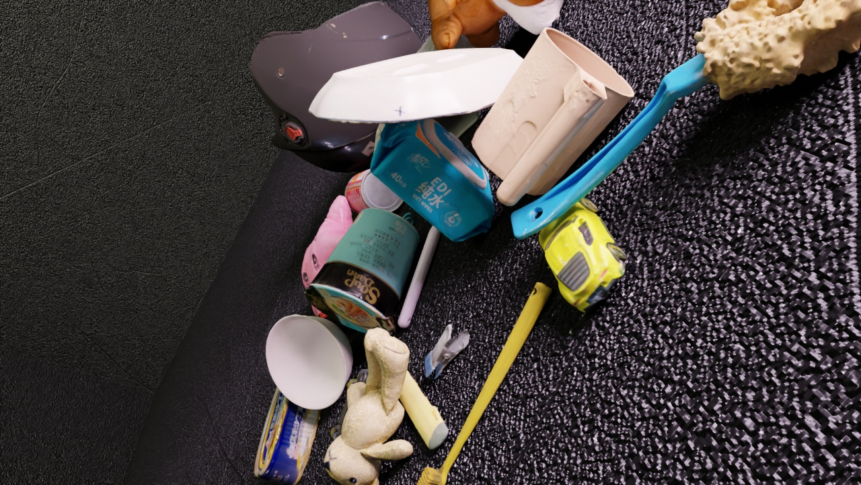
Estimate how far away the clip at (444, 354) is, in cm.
54.7
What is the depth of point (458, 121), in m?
0.729
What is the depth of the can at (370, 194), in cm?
88.3
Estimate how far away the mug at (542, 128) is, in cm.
47.1
